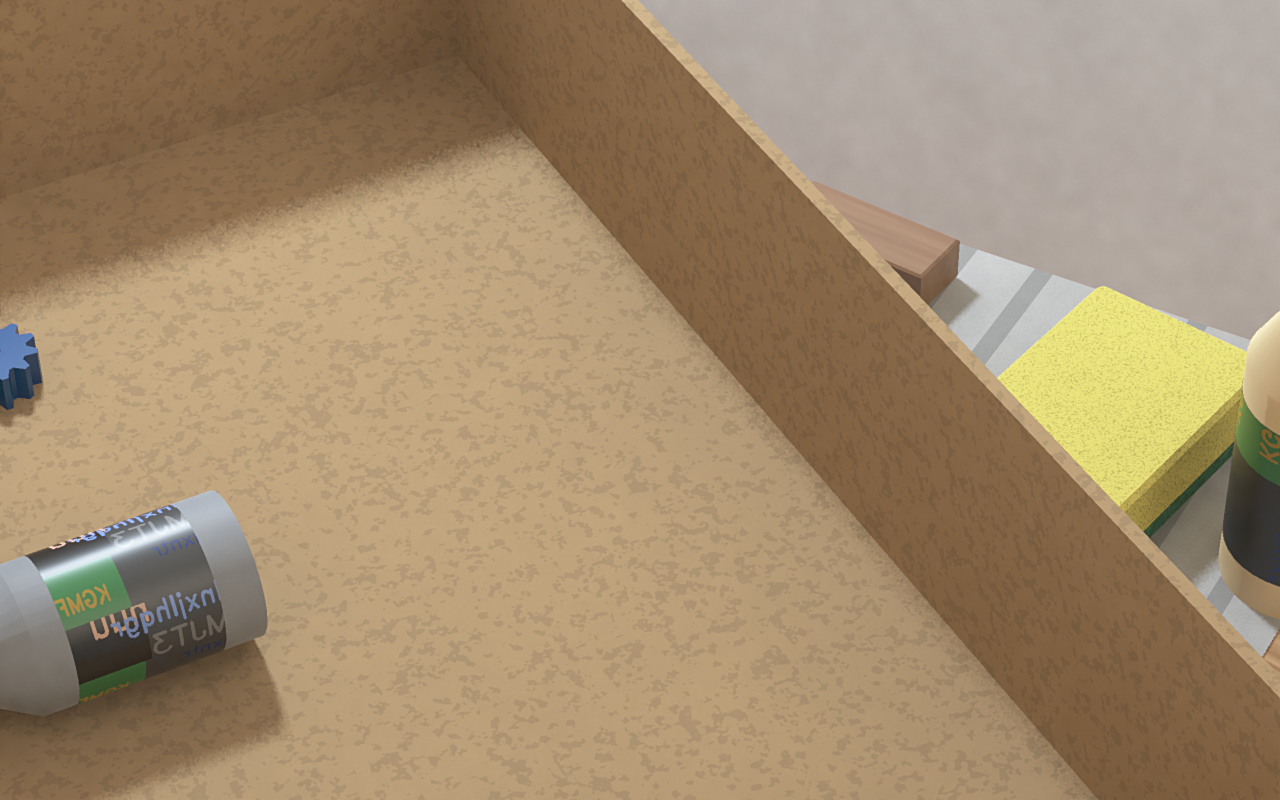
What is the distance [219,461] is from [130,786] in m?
0.160

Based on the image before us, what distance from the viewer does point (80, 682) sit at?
112.7cm

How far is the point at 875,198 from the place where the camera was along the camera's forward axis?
6.006 ft

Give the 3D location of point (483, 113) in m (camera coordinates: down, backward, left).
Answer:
(-0.117, -1.405, 0.064)

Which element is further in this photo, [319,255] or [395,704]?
[319,255]

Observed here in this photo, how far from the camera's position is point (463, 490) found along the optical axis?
1233 millimetres

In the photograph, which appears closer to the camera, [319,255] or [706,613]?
[706,613]

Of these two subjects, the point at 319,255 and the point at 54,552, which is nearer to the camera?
the point at 54,552

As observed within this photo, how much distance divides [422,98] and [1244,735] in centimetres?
53.0

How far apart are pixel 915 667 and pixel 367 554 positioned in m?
0.198

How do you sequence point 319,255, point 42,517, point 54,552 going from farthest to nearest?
point 319,255 > point 42,517 > point 54,552

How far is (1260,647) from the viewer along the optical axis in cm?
117.3

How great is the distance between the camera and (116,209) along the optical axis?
1359 mm

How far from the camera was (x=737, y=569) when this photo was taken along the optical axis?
120.1cm

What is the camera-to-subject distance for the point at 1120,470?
3.925 feet

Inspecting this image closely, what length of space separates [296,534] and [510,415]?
0.319ft

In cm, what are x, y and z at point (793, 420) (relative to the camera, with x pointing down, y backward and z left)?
(0.7, -124.2, -5.6)

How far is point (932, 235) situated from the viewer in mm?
1315

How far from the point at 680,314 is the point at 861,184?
54.2 cm

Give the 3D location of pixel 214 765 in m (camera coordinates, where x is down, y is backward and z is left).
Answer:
(0.121, -1.132, 0.140)

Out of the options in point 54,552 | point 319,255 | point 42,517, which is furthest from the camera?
point 319,255

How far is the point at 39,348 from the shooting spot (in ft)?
4.248

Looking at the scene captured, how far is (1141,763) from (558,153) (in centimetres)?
40.4
